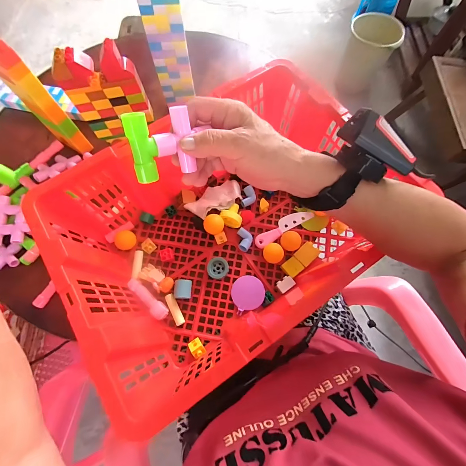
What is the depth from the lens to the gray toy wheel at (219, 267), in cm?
45.3
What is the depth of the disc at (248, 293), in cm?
43.9
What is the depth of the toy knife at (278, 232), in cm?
48.0
